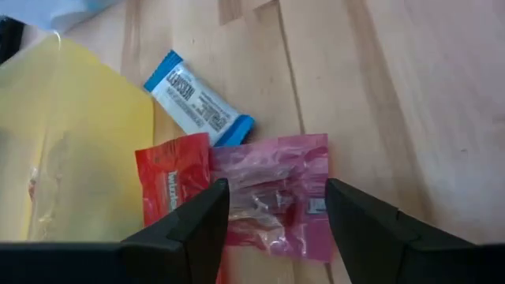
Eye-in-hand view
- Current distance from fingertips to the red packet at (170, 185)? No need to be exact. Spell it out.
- Six centimetres.
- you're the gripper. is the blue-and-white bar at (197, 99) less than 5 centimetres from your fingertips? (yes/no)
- No.
